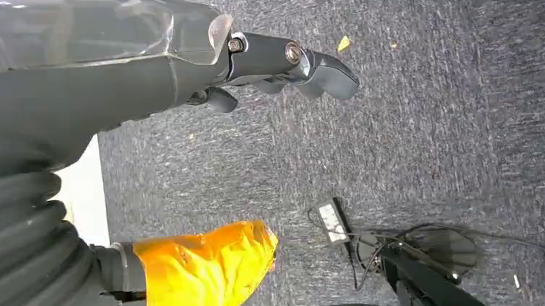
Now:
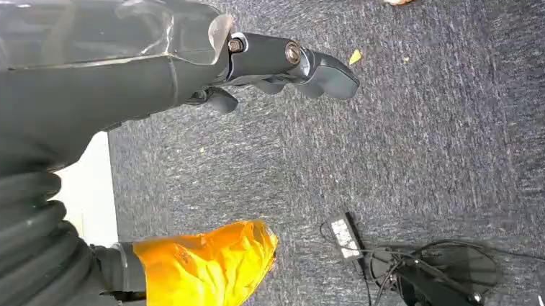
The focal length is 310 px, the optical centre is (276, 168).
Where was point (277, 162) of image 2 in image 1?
[266, 148]
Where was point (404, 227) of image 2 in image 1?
[389, 212]
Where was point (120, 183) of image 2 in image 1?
[109, 170]
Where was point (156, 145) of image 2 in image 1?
[145, 131]
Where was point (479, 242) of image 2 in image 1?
[461, 225]
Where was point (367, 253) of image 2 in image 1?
[354, 236]
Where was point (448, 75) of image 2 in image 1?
[434, 62]
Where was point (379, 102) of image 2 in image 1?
[367, 89]
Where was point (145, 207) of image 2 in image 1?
[135, 194]
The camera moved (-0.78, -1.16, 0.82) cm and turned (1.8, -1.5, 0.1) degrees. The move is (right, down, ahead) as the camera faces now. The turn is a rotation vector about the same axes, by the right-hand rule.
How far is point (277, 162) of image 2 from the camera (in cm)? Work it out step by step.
Same point in image 1: (266, 148)
Lens distortion: small
Corrected for the turn = (266, 148) rotated by (-1.8, 1.5, -0.1) degrees = (274, 158)
Shift in y = 158 - 162 = -4 px, too small to triangulate
Depth ≈ 83.8 cm
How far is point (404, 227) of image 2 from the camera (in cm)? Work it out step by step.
Same point in image 1: (389, 212)
Lens distortion: small
Corrected for the turn = (389, 212) rotated by (-1.8, 1.5, -0.1) degrees = (399, 222)
Shift in x = 399 - 404 = -5 px, too small to triangulate
Depth ≈ 66.9 cm
